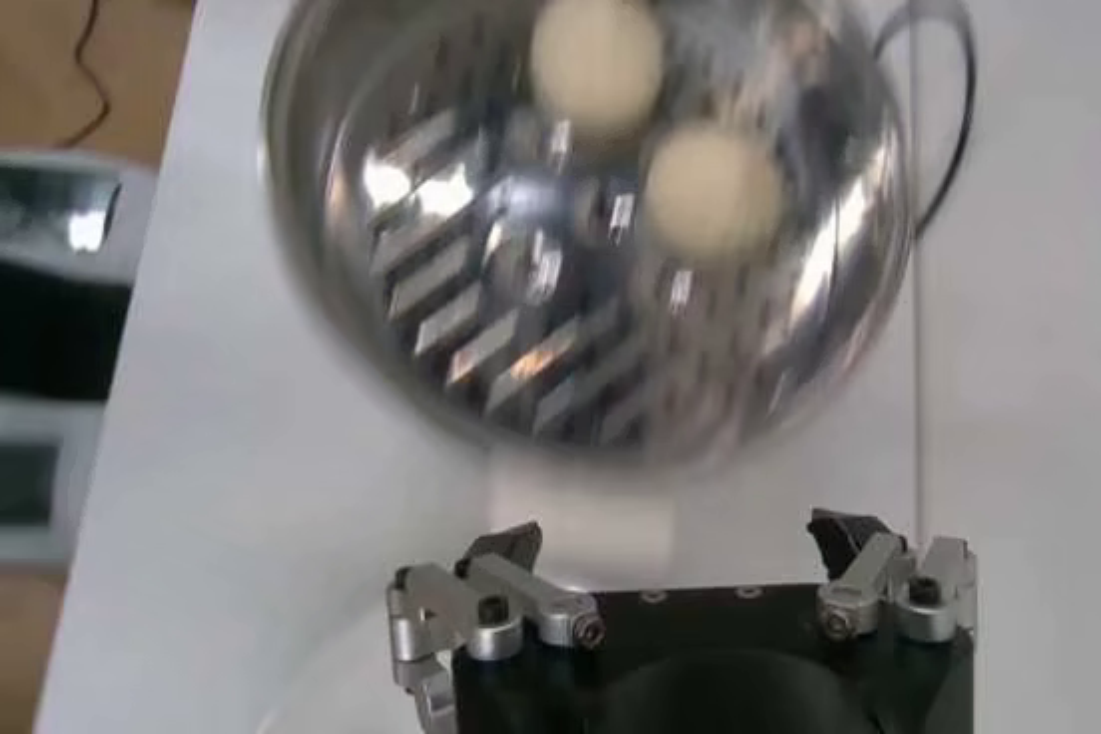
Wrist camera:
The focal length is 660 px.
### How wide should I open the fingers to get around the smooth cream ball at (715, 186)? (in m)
approx. 0.071 metres

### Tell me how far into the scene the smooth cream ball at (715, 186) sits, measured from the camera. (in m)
approx. 0.329 metres

